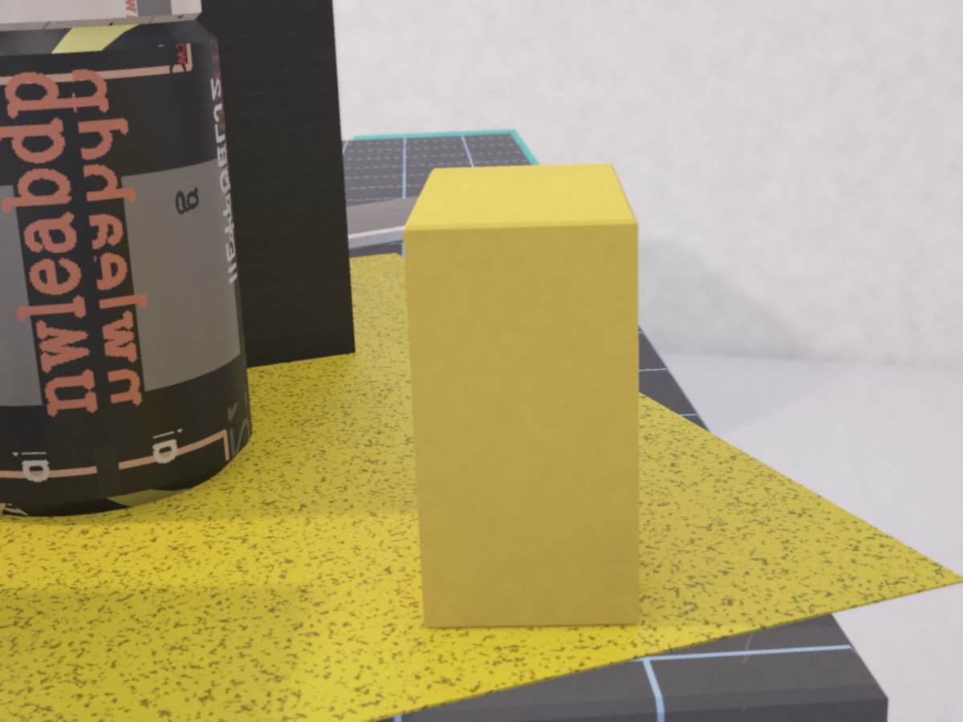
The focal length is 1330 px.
1. How far away from the viewer does pixel [35, 178] sit? (Unit: m) A rough figure will do. Just the number.
0.31
2. Say the depth of the box at [526, 395]. (Unit: m) A rough figure will do. Just the number.
0.26
3. Tell me the distance between the camera and pixel [0, 464]. (Unit: m) A rough figure will do. Just the number.
0.33
4. I'd like to know the distance between the box at [526, 395] and pixel [645, 54]. (Unit: m) A rough figure will do. Just the number.
3.40
5. What's the length of the vector from pixel [397, 253] to pixel [0, 464]? (Unit: m) A rough figure will do. Just the number.
0.34
6. Is it the case that pixel [417, 322] lies farther from the camera than pixel [87, 124]? Write 1 for yes and 0 for no.
0
7. Pixel [645, 54] vs pixel [397, 253], which is nearer the lens?
pixel [397, 253]
8. Depth to pixel [424, 248], please. (Unit: m) A rough figure will do. Just the number.
0.25
